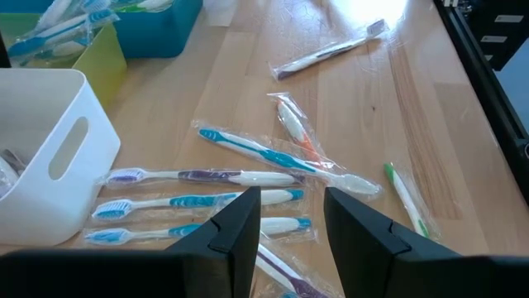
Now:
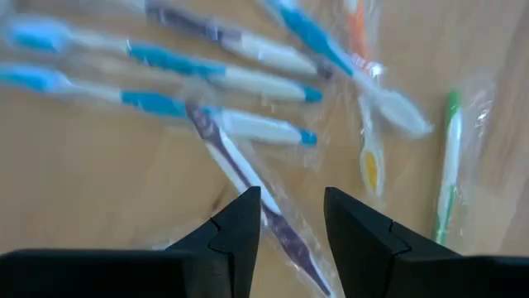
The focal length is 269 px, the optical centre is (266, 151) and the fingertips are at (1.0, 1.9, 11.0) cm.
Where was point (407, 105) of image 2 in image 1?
[360, 178]
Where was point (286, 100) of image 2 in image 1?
[280, 202]
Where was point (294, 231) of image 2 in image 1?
[318, 292]
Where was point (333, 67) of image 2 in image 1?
[303, 173]
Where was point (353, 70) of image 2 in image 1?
[315, 169]
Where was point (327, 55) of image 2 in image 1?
[296, 166]
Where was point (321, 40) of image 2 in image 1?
[289, 160]
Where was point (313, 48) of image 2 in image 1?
[286, 165]
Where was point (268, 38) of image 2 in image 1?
[256, 170]
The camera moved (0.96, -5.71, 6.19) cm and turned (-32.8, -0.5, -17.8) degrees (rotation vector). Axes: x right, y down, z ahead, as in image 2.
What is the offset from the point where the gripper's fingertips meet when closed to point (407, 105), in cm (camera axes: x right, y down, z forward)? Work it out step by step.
Same point in image 1: (360, 178)
Lens distortion: small
With the camera's turn undone = (360, 178) rotated by (32.8, 0.5, 17.8) degrees = (382, 49)
Disparity in y = 49 − 105 = -56 px
Pixels from centre = 49 − 151 = -102 px
Depth = (focal length × move down − pixels from centre × move ahead) ÷ disparity = (269 × (-5.71) − (-102) × 6.19) ÷ (-56) = (-1535.99 − (-631.38)) ÷ (-56) = -904.61 ÷ (-56) = 16.2 cm
Right of the camera = (x − centre x) × depth ÷ focal length = (407 − 266) × 16.2 ÷ 269 = 8.5 cm
Down from the camera = (y − centre y) × depth ÷ focal length = (105 − 151) × 16.2 ÷ 269 = -2.8 cm
Offset = (right, down, depth) − fingertips = (8.5, -2.8, 16.2) − (1.0, 1.9, 11.0) = (7.5, -4.7, 5.2) cm
Between the fingers? no
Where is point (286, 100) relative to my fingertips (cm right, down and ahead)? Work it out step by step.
Same point in image 1: (280, 202)
Lens distortion: small
With the camera's turn undone = (280, 202) rotated by (32.8, 0.5, 17.8) degrees = (291, 47)
Disparity in y = 47 − 100 = -53 px
Pixels from centre = 47 − 151 = -104 px
Depth = (focal length × move down − pixels from centre × move ahead) ÷ disparity = (269 × (-5.71) − (-104) × 6.19) ÷ (-53) = (-1535.99 − (-643.76)) ÷ (-53) = -892.23 ÷ (-53) = 16.8 cm
Right of the camera = (x − centre x) × depth ÷ focal length = (286 − 266) × 16.8 ÷ 269 = 1.2 cm
Down from the camera = (y − centre y) × depth ÷ focal length = (100 − 151) × 16.8 ÷ 269 = -3.2 cm
Offset = (right, down, depth) − fingertips = (1.2, -3.2, 16.8) − (1.0, 1.9, 11.0) = (0.2, -5.1, 5.8) cm
Between the fingers? no
